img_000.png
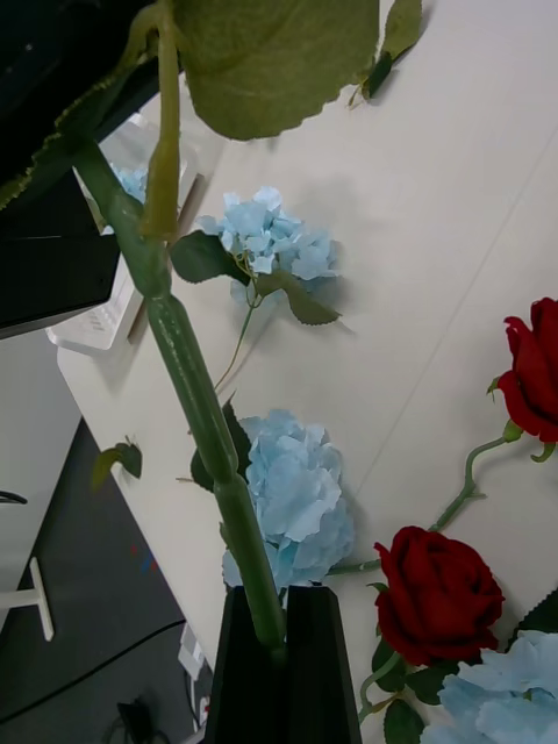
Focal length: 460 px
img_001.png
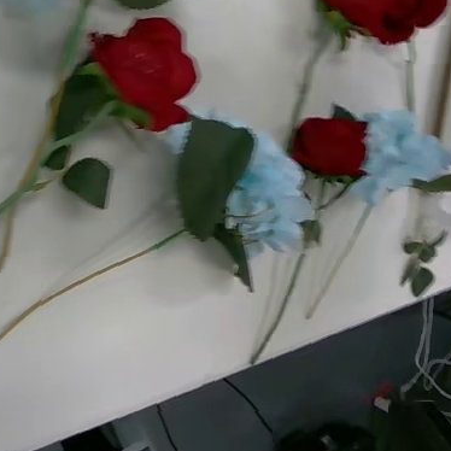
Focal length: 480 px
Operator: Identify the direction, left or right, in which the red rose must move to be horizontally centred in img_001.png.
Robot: right
